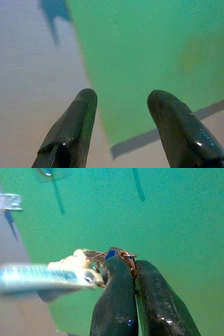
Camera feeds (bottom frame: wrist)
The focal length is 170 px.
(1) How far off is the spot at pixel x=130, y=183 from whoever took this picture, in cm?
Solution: The camera sees the spot at pixel x=130, y=183 at a depth of 18.6 centimetres.
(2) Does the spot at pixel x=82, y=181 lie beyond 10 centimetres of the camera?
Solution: yep
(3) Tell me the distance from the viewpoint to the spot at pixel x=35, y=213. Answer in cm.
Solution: Seen from the camera, the spot at pixel x=35, y=213 lies at a depth of 24.9 centimetres.
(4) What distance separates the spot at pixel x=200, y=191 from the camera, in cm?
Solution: In camera coordinates, the spot at pixel x=200, y=191 has a depth of 16.6 centimetres.
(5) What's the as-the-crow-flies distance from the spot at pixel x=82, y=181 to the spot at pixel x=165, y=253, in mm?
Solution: The vector from the spot at pixel x=82, y=181 to the spot at pixel x=165, y=253 has a length of 129 millimetres.
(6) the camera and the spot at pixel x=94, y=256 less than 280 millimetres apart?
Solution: yep
